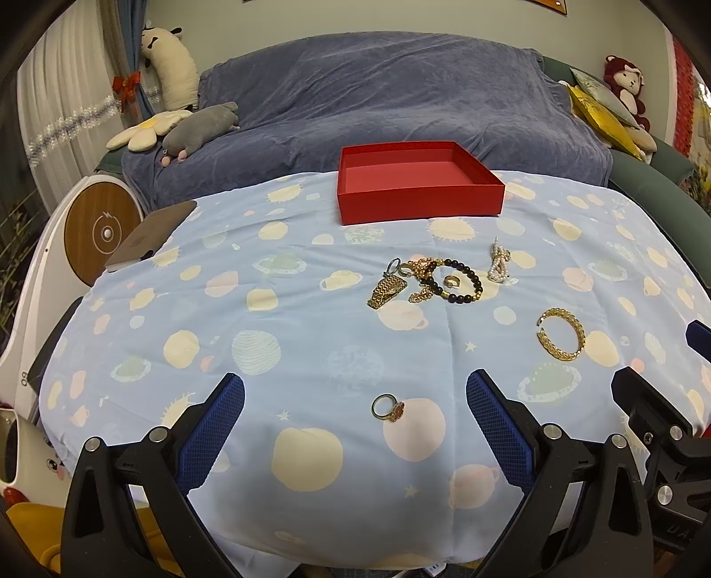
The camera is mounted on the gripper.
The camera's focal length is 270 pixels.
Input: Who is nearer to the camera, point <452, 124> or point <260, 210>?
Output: Point <260, 210>
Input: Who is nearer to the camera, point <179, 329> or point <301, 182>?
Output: Point <179, 329>
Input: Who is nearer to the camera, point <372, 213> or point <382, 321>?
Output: Point <382, 321>
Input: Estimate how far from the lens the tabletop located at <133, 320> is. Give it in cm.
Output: 28.8 centimeters
